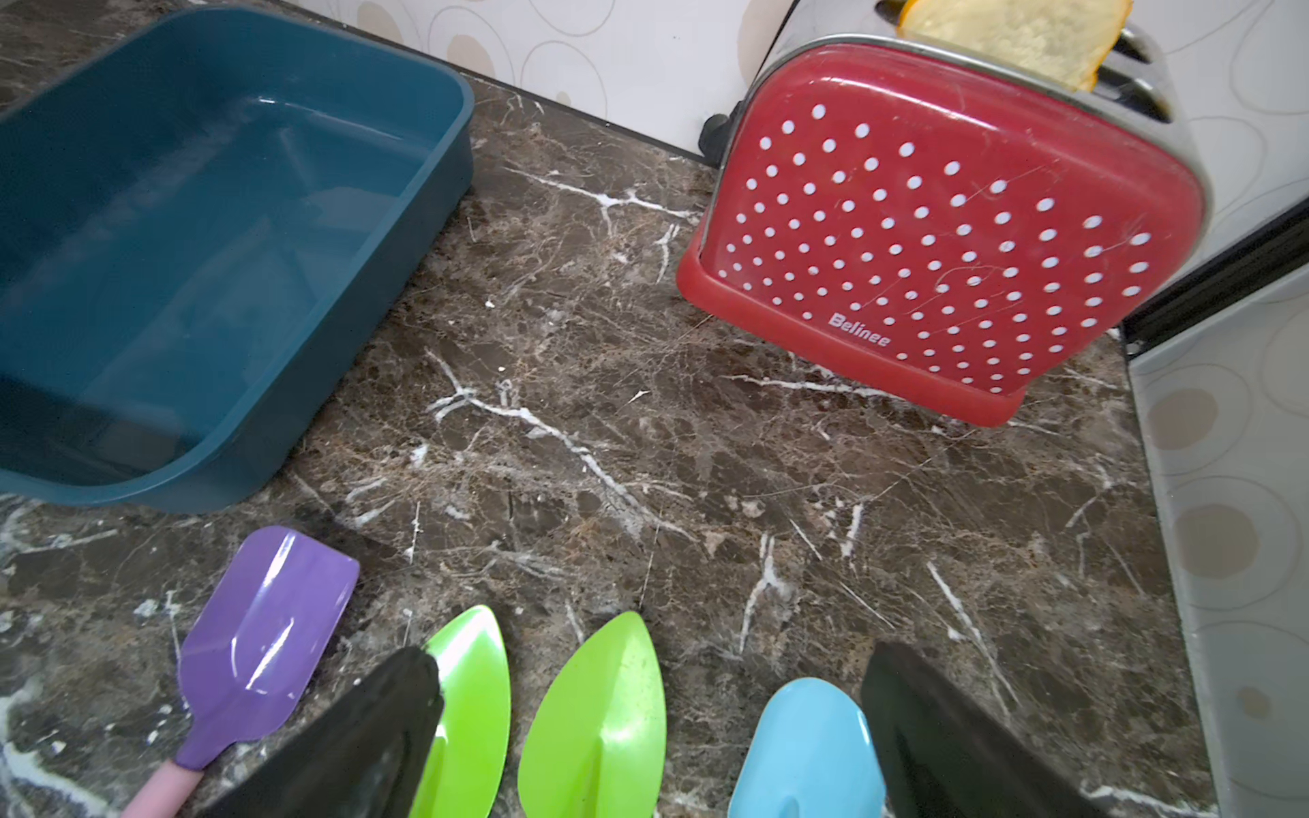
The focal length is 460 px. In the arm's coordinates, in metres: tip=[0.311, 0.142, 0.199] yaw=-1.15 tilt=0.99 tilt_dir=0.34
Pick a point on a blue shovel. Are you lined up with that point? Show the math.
Blue shovel: pixel (811, 774)
Where the gripper would land if lowered straight down: (610, 682)
Offset right in the image ≈ 0.106 m
Offset up in the image ≈ -0.038 m
Image right, in the arm's axes = (cos(yaw), sin(yaw)) = (cos(-1.15), sin(-1.15)) = (0.408, -0.913)
Image up, in the arm's axes = (-sin(yaw), cos(yaw)) = (0.913, 0.408)
Move = offset right × image right + offset up × image up = 0.106 × (0.408, -0.913) + (-0.038) × (0.913, 0.408) = (0.009, -0.112) m
Target = tip + move = (0.311, 0.142) + (0.009, -0.112) = (0.320, 0.030) m
Distance to move = √(0.009² + (-0.112)²) = 0.112 m
Lined up (within 0.02 m)? 0.112 ≥ 0.02, so no
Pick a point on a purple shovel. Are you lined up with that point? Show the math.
Purple shovel: pixel (256, 640)
Where the gripper would land if lowered straight down: (610, 682)
Offset right in the image ≈ -0.183 m
Offset up in the image ≈ 0.015 m
Image right, in the arm's axes = (cos(yaw), sin(yaw)) = (cos(-1.15), sin(-1.15)) = (0.408, -0.913)
Image up, in the arm's axes = (-sin(yaw), cos(yaw)) = (0.913, 0.408)
Move = offset right × image right + offset up × image up = -0.183 × (0.408, -0.913) + 0.015 × (0.913, 0.408) = (-0.061, 0.173) m
Target = tip + move = (0.311, 0.142) + (-0.061, 0.173) = (0.250, 0.315) m
Distance to move = √((-0.061)² + 0.173²) = 0.183 m
Lined up (within 0.02 m)? 0.183 ≥ 0.02, so no
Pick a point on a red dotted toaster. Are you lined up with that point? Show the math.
Red dotted toaster: pixel (948, 217)
Where the gripper would land if lowered straight down: (610, 682)
Offset right in the image ≈ 0.164 m
Offset up in the image ≈ 0.206 m
Image right, in the arm's axes = (cos(yaw), sin(yaw)) = (cos(-1.15), sin(-1.15)) = (0.408, -0.913)
Image up, in the arm's axes = (-sin(yaw), cos(yaw)) = (0.913, 0.408)
Move = offset right × image right + offset up × image up = 0.164 × (0.408, -0.913) + 0.206 × (0.913, 0.408) = (0.255, -0.066) m
Target = tip + move = (0.311, 0.142) + (0.255, -0.066) = (0.566, 0.076) m
Distance to move = √(0.255² + (-0.066)²) = 0.263 m
Lined up (within 0.02 m)? 0.263 ≥ 0.02, so no
